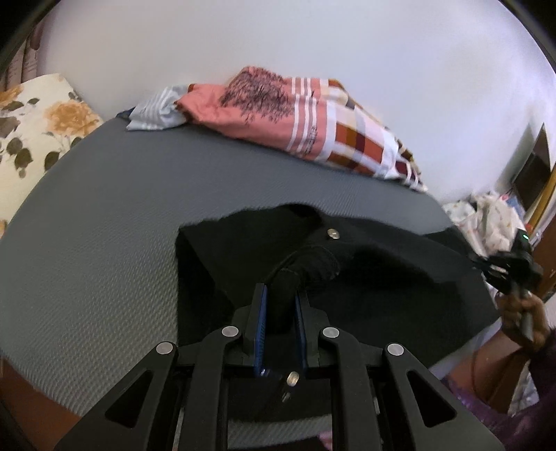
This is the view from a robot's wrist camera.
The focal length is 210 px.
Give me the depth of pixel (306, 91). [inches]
17.8 inches.
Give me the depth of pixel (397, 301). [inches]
7.1 inches.
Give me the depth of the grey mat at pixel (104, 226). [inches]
8.1 inches.
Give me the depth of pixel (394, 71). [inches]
17.8 inches.
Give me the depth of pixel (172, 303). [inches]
7.3 inches.
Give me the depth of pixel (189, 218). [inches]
10.4 inches.
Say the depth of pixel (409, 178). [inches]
23.2 inches.
